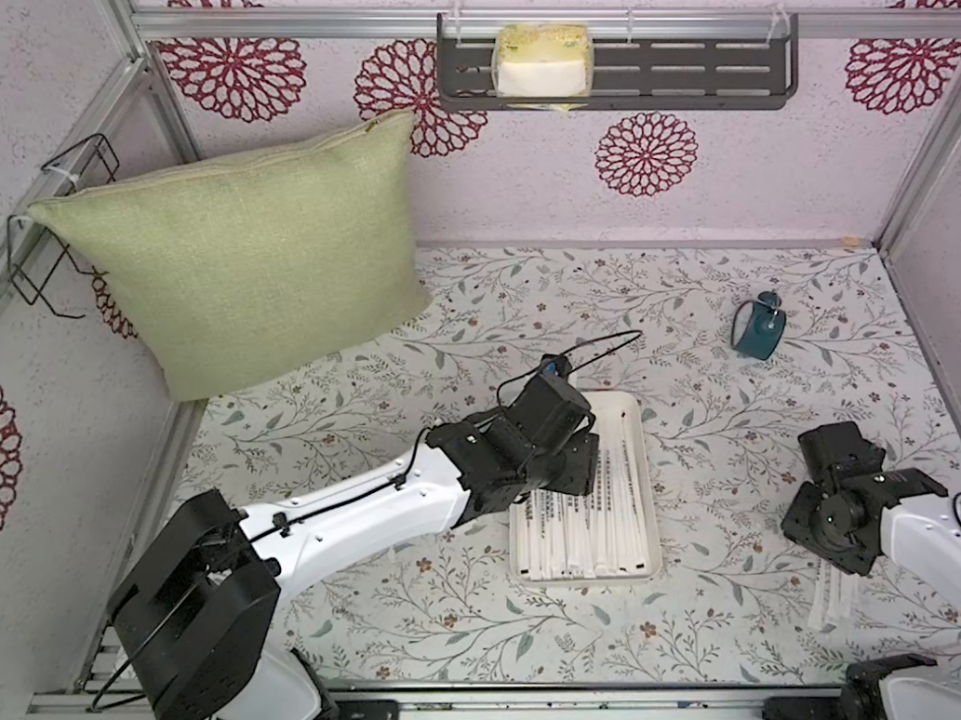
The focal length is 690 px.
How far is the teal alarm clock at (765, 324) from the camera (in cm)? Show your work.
Physical size ≈ 10.3 cm
Opposite edges: (755, 356), (775, 291)
Size in the image = √((775 - 755)² + (356 - 291)²) = 68 px
Distance from the camera = focal length · physical size / size in the image = 690 · 10.3 / 68 = 104.5 cm
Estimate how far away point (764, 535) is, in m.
0.905
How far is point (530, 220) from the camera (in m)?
1.254
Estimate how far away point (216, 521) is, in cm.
45.4
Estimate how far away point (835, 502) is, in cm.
65.9
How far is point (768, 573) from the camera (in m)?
0.878
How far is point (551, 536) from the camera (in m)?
0.893
